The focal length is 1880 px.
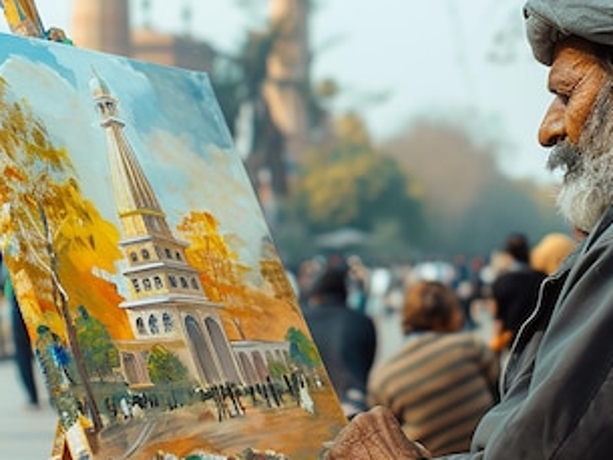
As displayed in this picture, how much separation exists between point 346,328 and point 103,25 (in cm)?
6483

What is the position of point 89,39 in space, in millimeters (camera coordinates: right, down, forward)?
(-8412, -7405, 73013)

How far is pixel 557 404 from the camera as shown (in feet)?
8.49

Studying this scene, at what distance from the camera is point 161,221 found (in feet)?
12.3

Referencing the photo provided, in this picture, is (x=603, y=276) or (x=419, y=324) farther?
(x=419, y=324)

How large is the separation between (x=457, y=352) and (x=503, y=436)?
471cm

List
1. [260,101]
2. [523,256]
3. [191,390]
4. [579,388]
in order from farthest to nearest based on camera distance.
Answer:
[260,101] → [523,256] → [191,390] → [579,388]

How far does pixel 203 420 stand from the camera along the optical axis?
348 cm

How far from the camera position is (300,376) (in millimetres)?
3869

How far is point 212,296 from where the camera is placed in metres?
3.75

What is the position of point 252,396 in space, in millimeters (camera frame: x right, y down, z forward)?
(-105, 324, 3666)

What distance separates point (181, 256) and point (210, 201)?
0.73 ft

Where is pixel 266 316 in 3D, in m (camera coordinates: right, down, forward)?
(-0.08, 0.18, 3.88)

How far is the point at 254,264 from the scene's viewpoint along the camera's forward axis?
399cm

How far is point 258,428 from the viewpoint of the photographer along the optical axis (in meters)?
3.58

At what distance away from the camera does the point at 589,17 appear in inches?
112

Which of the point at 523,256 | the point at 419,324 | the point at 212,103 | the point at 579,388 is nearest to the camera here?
the point at 579,388

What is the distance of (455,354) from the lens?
7316 mm

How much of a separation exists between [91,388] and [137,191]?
1.92ft

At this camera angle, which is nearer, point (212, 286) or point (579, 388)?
point (579, 388)

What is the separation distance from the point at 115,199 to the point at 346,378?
5582 mm

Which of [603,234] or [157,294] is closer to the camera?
[603,234]

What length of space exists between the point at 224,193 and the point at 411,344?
141 inches
